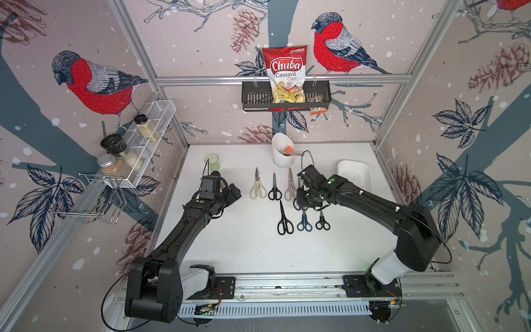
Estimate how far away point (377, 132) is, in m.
1.23
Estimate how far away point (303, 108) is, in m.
0.92
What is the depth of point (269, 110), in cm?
92.4
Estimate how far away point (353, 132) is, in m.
1.25
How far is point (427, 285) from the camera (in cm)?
76.2
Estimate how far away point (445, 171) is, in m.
0.80
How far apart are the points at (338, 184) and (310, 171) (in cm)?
10.3
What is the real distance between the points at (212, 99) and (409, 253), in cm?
102.5
